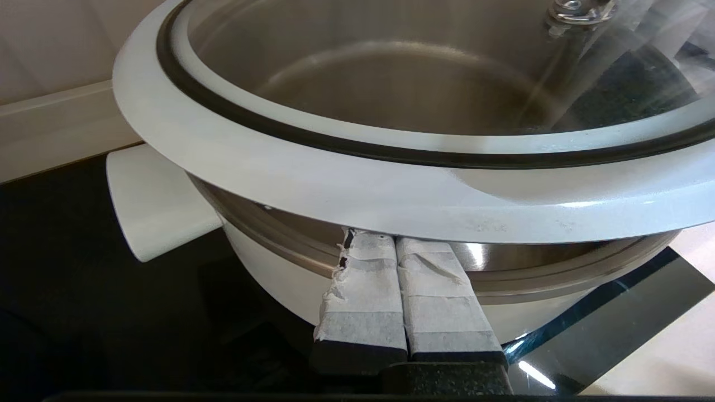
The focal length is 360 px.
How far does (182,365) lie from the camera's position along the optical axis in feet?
0.737

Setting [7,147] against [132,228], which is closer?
[132,228]

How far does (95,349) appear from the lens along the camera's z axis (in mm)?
230

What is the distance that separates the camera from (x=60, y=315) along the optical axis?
0.243 meters

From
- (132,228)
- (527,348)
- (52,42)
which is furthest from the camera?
(52,42)

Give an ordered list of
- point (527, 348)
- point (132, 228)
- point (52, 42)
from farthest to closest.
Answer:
point (52, 42), point (527, 348), point (132, 228)

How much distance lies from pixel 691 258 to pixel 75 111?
54.9 centimetres

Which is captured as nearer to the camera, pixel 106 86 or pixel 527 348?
pixel 527 348

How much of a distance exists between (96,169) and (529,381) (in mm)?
385

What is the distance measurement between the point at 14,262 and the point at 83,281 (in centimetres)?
6.0

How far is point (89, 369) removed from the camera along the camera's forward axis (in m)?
0.223

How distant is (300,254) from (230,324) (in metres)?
0.123

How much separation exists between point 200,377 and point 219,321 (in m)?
0.035

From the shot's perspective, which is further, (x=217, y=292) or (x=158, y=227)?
(x=217, y=292)

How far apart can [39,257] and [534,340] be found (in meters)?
0.360

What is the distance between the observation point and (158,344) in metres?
0.232

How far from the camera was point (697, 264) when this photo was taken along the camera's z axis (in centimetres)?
27.2

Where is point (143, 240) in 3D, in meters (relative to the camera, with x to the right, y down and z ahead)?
(-0.112, 0.018, 0.188)

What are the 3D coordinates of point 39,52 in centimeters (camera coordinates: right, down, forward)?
(-28.7, -13.9, 32.3)

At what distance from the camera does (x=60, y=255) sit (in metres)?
0.269

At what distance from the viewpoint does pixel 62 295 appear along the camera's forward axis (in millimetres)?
251

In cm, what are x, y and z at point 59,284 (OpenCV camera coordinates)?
(-21.4, 5.6, 25.6)

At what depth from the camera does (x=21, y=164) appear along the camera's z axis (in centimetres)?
33.0
